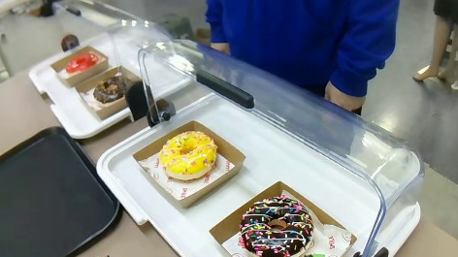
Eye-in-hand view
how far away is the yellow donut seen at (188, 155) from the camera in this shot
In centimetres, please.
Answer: Maybe 54 cm.
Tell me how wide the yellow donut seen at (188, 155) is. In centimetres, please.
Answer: 9 cm, roughly.
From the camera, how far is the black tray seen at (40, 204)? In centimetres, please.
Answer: I'd say 55 cm.
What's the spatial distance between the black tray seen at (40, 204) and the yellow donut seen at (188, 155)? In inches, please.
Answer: Best guess: 11 in.
